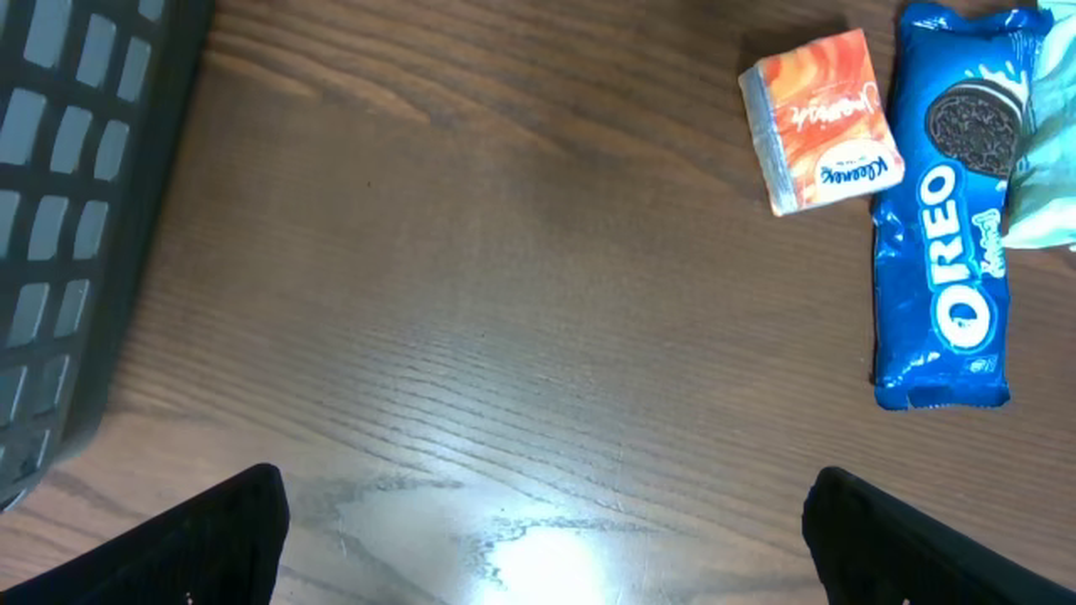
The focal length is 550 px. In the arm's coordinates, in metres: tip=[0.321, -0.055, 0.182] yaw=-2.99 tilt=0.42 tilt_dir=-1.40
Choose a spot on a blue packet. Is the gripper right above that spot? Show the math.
Blue packet: pixel (959, 111)
Spot straight below the gripper: (543, 354)
Offset right in the image ≈ 0.185 m
Offset up in the image ≈ 0.117 m
Image right, in the arm's axes = (cos(yaw), sin(yaw)) = (cos(-2.99), sin(-2.99)) = (-0.989, -0.151)
Image up, in the arm's axes = (-sin(yaw), cos(yaw)) = (0.151, -0.989)
Move = offset right × image right + offset up × image up = 0.185 × (-0.989, -0.151) + 0.117 × (0.151, -0.989) = (-0.165, -0.144) m
Target = tip + move = (0.321, -0.055) + (-0.165, -0.144) = (0.156, -0.199) m
Length of the move = √((-0.165)² + (-0.144)²) = 0.219 m
Lined up (within 0.02 m)? 0.219 ≥ 0.02, so no
